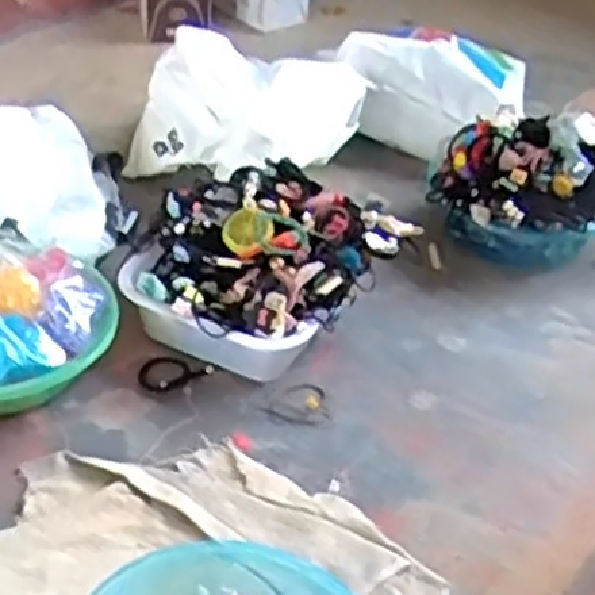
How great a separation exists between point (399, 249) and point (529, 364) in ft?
0.607

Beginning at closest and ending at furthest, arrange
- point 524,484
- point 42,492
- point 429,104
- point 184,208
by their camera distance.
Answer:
point 42,492, point 524,484, point 184,208, point 429,104

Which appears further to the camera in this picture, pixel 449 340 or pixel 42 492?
pixel 449 340

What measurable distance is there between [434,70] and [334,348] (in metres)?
0.497

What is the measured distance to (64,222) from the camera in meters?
1.104

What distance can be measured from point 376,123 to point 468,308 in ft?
1.285

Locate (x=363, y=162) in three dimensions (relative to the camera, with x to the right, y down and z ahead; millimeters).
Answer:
(91, -188, 1375)

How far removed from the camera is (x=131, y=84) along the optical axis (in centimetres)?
156.7

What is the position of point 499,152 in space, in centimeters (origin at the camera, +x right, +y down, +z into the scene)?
(22.9, -16.4, 112.4)

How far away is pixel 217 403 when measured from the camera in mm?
943

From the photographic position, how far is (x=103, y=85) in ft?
5.223

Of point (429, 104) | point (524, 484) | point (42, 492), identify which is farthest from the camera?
point (429, 104)

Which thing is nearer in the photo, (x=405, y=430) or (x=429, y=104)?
(x=405, y=430)

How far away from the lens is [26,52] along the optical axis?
1621 millimetres

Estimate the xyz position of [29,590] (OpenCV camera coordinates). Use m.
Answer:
(-0.215, 0.235, 0.740)

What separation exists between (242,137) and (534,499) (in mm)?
568

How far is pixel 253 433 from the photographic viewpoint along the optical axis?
913mm

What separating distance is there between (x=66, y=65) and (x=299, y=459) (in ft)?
3.277

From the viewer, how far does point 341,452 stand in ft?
2.946

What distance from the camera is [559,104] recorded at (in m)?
1.809

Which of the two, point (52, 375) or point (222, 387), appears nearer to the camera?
point (52, 375)

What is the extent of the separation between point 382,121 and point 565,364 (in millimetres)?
490

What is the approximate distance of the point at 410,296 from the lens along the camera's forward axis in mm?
1109
